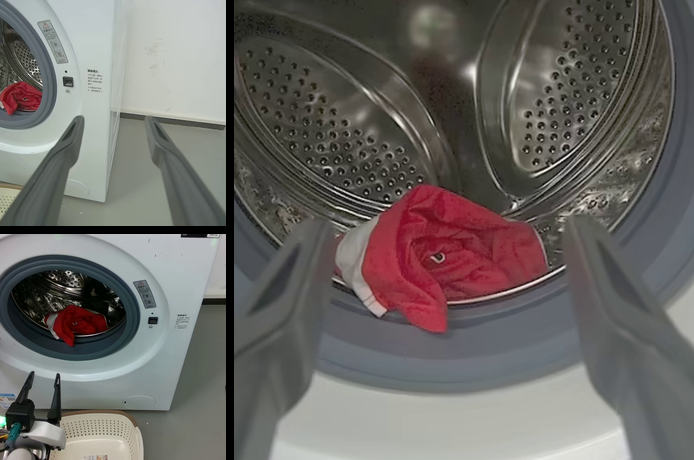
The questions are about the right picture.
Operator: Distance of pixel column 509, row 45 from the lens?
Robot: 0.735 m
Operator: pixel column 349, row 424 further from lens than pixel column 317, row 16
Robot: Nope
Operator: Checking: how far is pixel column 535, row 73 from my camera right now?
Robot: 0.749 m
